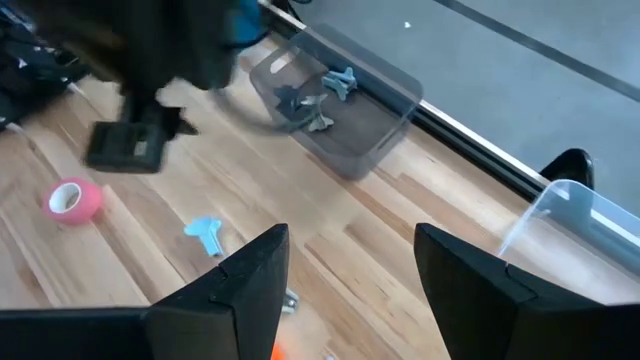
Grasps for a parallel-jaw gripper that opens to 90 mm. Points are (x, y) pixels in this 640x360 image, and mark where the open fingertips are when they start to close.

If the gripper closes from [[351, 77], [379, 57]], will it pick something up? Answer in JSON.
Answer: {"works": true}

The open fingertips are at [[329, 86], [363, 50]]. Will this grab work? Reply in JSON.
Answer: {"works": true}

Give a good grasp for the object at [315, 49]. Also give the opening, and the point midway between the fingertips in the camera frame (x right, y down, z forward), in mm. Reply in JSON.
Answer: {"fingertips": [[270, 127], [331, 109]], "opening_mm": 90, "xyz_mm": [-36, -90, 462]}

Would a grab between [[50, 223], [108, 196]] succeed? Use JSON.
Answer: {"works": true}

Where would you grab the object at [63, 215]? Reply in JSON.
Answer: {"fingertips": [[58, 230], [98, 178]]}

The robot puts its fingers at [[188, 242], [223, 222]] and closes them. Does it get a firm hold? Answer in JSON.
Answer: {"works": true}

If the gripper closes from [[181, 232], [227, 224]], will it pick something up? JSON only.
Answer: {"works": true}

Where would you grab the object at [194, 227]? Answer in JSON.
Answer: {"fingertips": [[188, 249], [227, 218]]}

